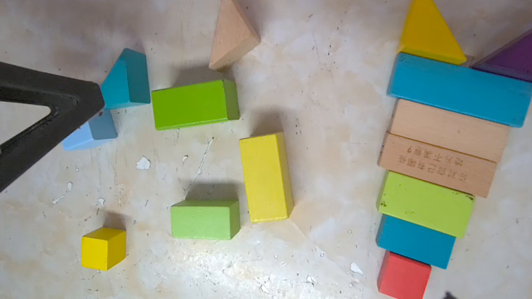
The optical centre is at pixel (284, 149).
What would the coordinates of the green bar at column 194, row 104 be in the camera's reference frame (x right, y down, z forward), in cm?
(-6.4, -2.5, 24.8)
